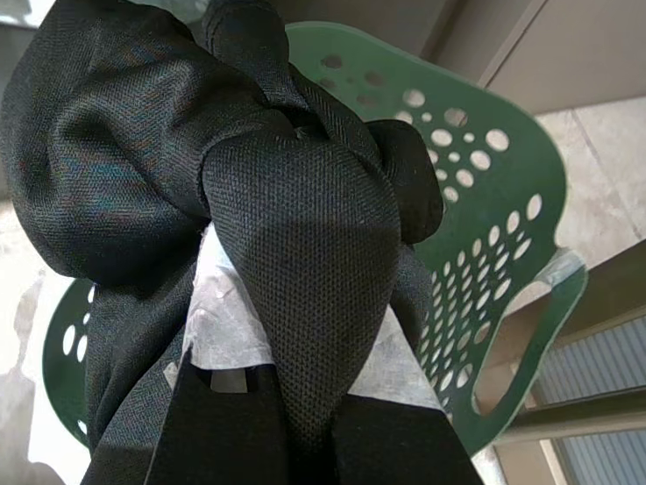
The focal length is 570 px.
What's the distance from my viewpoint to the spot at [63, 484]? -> I'd say 22.7 inches.
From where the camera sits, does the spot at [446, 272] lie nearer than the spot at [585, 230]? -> yes
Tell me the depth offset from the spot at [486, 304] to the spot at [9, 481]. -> Around 3.6 inches deeper.
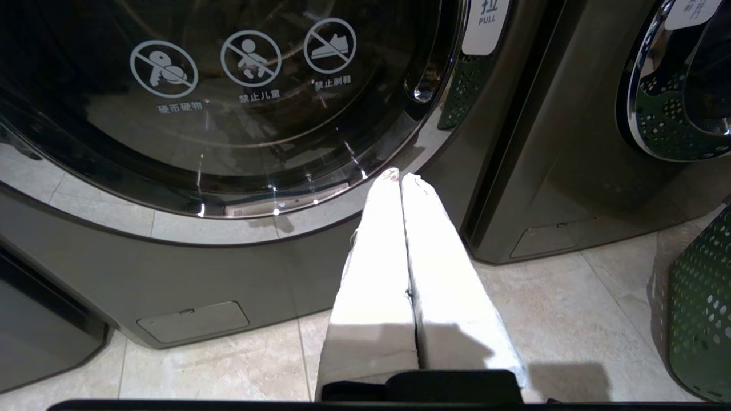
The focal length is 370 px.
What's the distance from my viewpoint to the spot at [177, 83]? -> I'd say 13.1 inches.
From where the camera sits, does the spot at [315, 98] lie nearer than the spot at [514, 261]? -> yes
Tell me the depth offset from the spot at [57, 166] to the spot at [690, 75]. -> Around 5.4 inches deeper.
